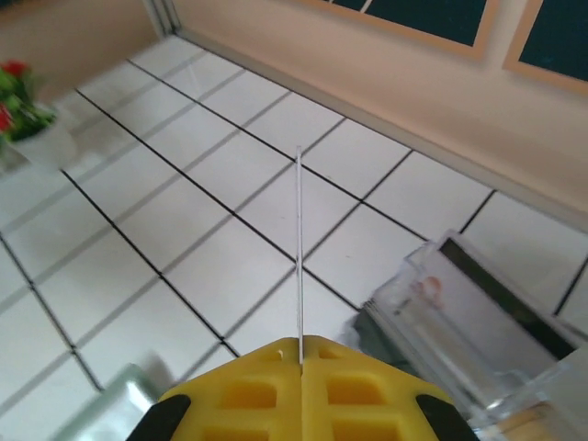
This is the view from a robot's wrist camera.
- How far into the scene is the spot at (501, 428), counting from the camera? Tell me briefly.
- I'd estimate 19.9 centimetres.
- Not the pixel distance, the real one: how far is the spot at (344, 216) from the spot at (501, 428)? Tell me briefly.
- Best guess: 22.9 centimetres.
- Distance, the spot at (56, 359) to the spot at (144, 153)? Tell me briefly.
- Close to 26.4 centimetres.
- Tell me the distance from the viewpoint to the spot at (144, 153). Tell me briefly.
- I'd estimate 47.8 centimetres.
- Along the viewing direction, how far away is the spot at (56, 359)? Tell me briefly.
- Its depth is about 32.8 centimetres.
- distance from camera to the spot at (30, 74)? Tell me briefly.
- 42.5 centimetres.
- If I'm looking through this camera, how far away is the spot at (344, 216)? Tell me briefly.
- Estimated at 38.3 centimetres.
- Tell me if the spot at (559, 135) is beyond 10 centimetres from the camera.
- yep
